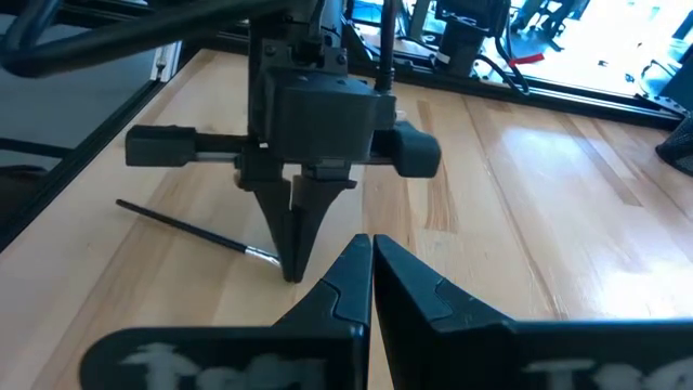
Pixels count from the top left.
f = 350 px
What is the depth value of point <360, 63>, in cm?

48.6 centimetres

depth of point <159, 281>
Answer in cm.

22.1 centimetres

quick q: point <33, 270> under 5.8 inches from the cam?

no

